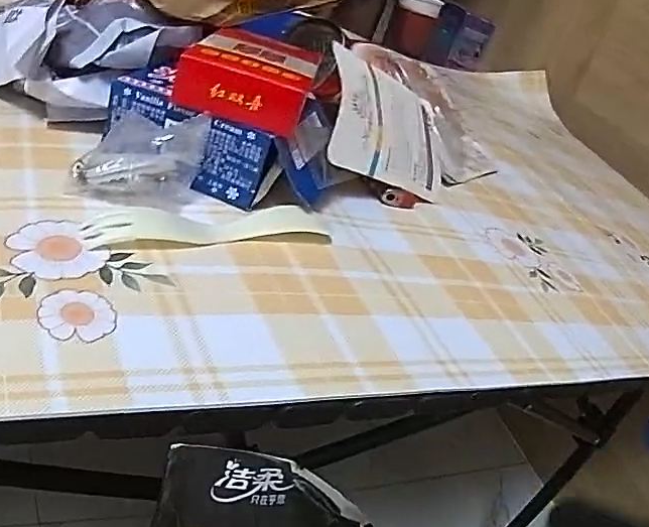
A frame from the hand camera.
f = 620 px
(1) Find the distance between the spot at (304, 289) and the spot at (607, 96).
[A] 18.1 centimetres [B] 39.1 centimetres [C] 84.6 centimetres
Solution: C
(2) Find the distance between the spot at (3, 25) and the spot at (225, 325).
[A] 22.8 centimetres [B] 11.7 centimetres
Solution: A
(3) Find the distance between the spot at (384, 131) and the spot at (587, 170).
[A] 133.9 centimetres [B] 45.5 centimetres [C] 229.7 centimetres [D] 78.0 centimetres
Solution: B
